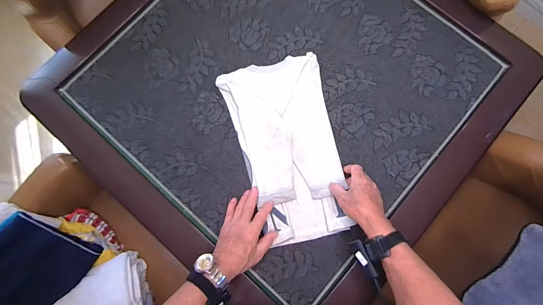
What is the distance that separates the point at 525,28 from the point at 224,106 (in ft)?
5.48

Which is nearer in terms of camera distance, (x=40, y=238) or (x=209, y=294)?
(x=209, y=294)

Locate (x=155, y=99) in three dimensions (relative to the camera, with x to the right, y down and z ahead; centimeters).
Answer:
(-28.3, -13.1, 67.0)

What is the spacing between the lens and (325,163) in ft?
2.06

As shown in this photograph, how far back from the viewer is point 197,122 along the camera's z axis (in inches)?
25.82

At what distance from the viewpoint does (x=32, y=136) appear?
4.623ft

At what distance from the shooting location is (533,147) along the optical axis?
68.6 cm

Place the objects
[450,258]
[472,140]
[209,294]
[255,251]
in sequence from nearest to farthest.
[209,294] < [255,251] < [472,140] < [450,258]

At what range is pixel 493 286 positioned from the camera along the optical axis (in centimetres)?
47.5

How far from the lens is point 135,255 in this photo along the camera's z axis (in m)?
0.86

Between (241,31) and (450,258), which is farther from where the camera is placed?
(450,258)

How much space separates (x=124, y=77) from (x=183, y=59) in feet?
0.51

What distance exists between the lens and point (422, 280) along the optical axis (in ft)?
1.34

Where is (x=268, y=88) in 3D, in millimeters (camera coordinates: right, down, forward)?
(-7, -154, 654)

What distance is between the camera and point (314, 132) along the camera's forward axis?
24.98 inches

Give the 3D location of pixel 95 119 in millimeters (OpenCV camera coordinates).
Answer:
(-426, -81, 664)

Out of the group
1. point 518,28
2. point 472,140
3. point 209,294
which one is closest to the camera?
point 209,294

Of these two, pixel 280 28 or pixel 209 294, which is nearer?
pixel 209 294

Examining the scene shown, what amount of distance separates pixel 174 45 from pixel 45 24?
1.266 ft

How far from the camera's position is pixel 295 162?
626 millimetres

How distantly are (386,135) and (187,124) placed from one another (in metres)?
0.47

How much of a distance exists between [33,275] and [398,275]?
844 millimetres

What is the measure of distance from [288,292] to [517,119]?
5.451 ft
